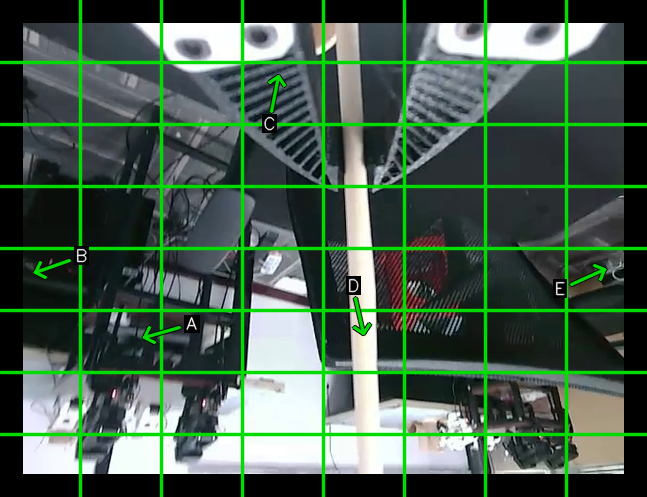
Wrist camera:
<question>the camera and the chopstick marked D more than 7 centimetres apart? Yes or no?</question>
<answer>Yes</answer>
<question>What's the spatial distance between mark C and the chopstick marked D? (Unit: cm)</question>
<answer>7.0 centimetres</answer>
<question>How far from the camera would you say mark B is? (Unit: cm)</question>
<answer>130.4 centimetres</answer>
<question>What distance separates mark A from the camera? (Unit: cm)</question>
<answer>111.6 centimetres</answer>
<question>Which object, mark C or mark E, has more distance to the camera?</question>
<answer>Mark E</answer>
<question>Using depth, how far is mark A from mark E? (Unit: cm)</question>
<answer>207.0 centimetres</answer>
